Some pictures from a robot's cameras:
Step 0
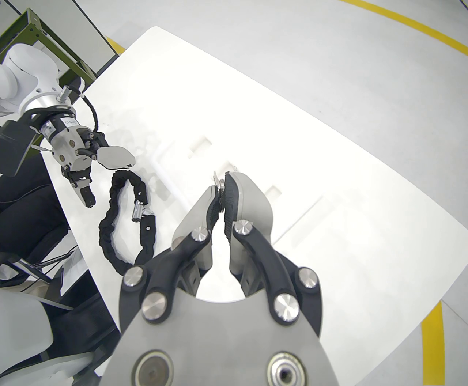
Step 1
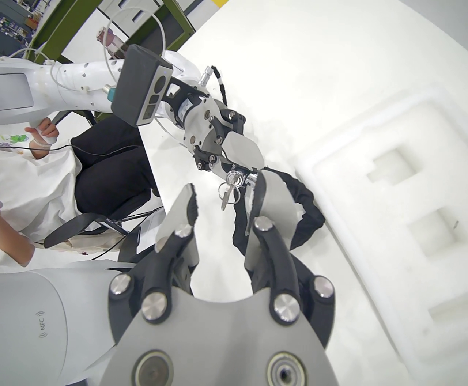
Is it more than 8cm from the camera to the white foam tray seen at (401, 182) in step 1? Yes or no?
Yes.
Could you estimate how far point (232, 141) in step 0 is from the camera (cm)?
Close to 35.3cm.
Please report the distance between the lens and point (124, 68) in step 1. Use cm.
Depth: 15.1cm.
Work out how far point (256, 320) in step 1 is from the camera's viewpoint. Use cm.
Estimated at 5.6cm.
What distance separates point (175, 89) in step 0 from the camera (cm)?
47.0cm.
